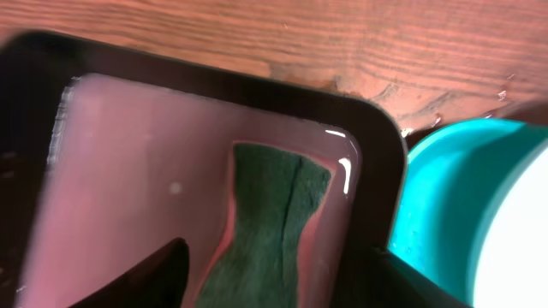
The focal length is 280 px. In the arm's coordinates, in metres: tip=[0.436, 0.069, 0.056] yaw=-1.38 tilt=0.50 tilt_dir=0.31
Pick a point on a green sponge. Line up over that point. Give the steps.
Green sponge: pixel (280, 180)
Going straight down, the gripper lands at: (280, 221)
Gap right in the image ≈ 0.000 m
Gap up in the image ≈ 0.021 m
Image right, in the arm's axes = (cos(yaw), sin(yaw)) = (cos(-1.38), sin(-1.38)) = (0.190, -0.982)
Image up, in the arm's axes = (-sin(yaw), cos(yaw)) = (0.982, 0.190)
Move = gap right × image right + gap up × image up = 0.000 × (0.190, -0.982) + 0.021 × (0.982, 0.190) = (0.021, 0.004) m
Goal = tip + move = (0.436, 0.069) + (0.021, 0.004) = (0.457, 0.073) m
Length of the move = √(0.021² + 0.004²) = 0.021 m
Lined up before moving (within 0.02 m)? 0.021 ≥ 0.02, so no
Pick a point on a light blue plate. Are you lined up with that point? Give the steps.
Light blue plate: pixel (465, 158)
Going straight down, the gripper lands at: (280, 221)
Gap right in the image ≈ 0.097 m
Gap up in the image ≈ 0.033 m
Image right, in the arm's axes = (cos(yaw), sin(yaw)) = (cos(-1.38), sin(-1.38)) = (0.190, -0.982)
Image up, in the arm's axes = (-sin(yaw), cos(yaw)) = (0.982, 0.190)
Move = gap right × image right + gap up × image up = 0.097 × (0.190, -0.982) + 0.033 × (0.982, 0.190) = (0.051, -0.089) m
Goal = tip + move = (0.436, 0.069) + (0.051, -0.089) = (0.487, -0.020) m
Length of the move = √(0.051² + (-0.089)²) = 0.103 m
Lined up (within 0.02 m)? 0.103 ≥ 0.02, so no
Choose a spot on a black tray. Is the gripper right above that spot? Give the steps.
Black tray: pixel (46, 58)
Going straight down, the gripper lands at: (280, 221)
Gap right in the image ≈ -0.116 m
Gap up in the image ≈ 0.083 m
Image right, in the arm's axes = (cos(yaw), sin(yaw)) = (cos(-1.38), sin(-1.38)) = (0.190, -0.982)
Image up, in the arm's axes = (-sin(yaw), cos(yaw)) = (0.982, 0.190)
Move = gap right × image right + gap up × image up = -0.116 × (0.190, -0.982) + 0.083 × (0.982, 0.190) = (0.059, 0.130) m
Goal = tip + move = (0.436, 0.069) + (0.059, 0.130) = (0.495, 0.199) m
Length of the move = √(0.059² + 0.130²) = 0.143 m
Lined up (within 0.02 m)? 0.143 ≥ 0.02, so no
